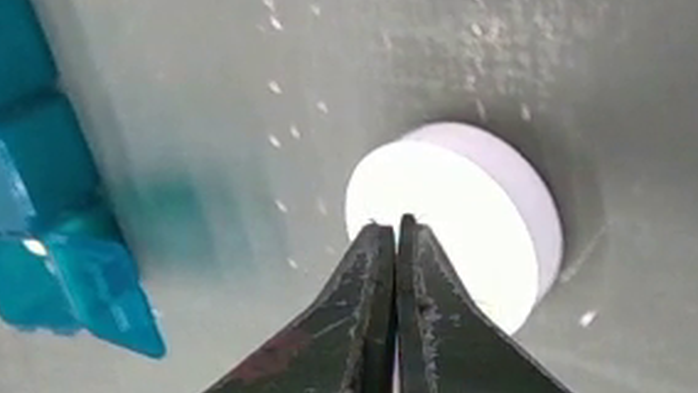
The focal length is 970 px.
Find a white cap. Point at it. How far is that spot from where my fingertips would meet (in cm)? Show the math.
Where the fingertips would meet: at (398, 242), depth: about 14.9 cm
White cap: at (448, 175), depth: about 16.5 cm
Ahead = object depth - fingertip depth = 16.5 - 14.9 = 1.6 cm
Right of the fingertips: about 0.8 cm
Down from the fingertips: about -0.9 cm
Total distance = sqrt(ahead^2 + right^2 + down^2) = sqrt(1.6^2 + 0.8^2 + (-0.9)^2) = 2.0 cm
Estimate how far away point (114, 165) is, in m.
0.24
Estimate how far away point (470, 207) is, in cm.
16.4
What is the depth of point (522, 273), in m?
0.16
